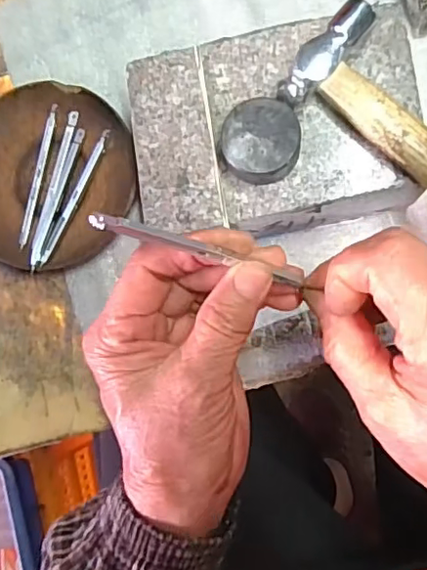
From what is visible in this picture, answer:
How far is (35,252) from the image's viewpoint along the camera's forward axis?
35.1 cm

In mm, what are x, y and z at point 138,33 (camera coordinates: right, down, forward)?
(-49, -162, 371)

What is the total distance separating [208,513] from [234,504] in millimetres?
30

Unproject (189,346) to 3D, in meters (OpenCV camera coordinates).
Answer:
(-0.010, 0.025, 0.230)

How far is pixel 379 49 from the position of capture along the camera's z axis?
0.293m

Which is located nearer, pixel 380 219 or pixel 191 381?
pixel 191 381

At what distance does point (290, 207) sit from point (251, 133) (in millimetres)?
43

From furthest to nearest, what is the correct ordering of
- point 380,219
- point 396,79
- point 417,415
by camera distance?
point 380,219
point 396,79
point 417,415

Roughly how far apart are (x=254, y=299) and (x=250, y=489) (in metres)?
0.238

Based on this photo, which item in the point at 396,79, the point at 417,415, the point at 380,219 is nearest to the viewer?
the point at 417,415

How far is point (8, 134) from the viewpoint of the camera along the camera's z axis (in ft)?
1.203

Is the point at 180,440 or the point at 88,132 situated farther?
the point at 88,132

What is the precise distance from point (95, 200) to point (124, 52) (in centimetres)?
10.0

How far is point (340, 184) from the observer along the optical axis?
291mm

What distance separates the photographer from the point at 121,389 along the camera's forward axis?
23.3cm

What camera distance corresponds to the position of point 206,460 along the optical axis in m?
0.226

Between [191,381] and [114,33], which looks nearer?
[191,381]

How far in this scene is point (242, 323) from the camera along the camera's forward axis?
0.229 meters

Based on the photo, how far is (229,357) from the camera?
0.747 ft

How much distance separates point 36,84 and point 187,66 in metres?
0.113

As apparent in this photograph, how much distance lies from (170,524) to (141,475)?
2.3cm

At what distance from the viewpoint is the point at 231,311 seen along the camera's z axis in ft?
0.747

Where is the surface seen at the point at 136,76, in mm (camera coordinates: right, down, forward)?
(-41, -111, 308)
